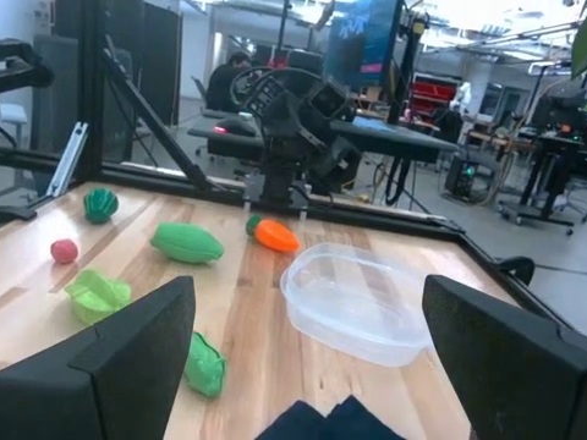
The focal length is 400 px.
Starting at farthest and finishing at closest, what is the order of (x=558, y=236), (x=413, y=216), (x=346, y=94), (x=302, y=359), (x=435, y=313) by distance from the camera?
(x=558, y=236)
(x=413, y=216)
(x=346, y=94)
(x=302, y=359)
(x=435, y=313)

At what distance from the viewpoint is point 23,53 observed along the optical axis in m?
0.83

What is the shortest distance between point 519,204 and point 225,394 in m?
4.89

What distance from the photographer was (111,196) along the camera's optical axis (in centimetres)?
57.8

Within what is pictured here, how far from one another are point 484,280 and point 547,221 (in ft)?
14.68

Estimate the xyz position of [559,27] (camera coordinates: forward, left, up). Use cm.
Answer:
(442.4, -286.3, 207.7)

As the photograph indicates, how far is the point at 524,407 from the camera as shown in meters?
0.07

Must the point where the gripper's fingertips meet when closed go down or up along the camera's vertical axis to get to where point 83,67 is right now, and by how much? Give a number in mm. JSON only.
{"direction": "up", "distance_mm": 284}

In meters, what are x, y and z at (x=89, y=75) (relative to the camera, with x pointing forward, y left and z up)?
(0.679, 0.357, 0.254)

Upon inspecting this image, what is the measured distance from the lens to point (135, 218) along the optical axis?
0.62 metres

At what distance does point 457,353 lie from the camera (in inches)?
3.61

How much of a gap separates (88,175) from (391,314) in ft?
1.94

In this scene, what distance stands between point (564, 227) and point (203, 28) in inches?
175.07

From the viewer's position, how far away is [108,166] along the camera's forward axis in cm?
76.4

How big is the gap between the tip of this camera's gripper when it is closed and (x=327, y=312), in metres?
0.36

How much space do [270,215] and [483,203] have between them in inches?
182.49

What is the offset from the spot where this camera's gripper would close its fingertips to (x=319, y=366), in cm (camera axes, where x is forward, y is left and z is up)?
(26.6, -1.9, -11.8)

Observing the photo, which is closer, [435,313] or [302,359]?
[435,313]

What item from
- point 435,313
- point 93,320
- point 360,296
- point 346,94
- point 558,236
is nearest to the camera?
point 435,313

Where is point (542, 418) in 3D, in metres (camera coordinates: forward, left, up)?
(0.068, -0.041, -0.033)

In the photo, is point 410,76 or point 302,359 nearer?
point 302,359

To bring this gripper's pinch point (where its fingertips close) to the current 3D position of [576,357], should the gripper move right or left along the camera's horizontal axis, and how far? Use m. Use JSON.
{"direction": "right", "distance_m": 0.040}

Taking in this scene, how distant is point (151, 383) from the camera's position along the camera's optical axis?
77 millimetres

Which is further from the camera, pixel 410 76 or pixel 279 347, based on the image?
pixel 410 76

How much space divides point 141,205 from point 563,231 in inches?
188.56

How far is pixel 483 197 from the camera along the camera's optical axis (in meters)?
4.92

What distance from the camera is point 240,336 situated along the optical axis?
393mm
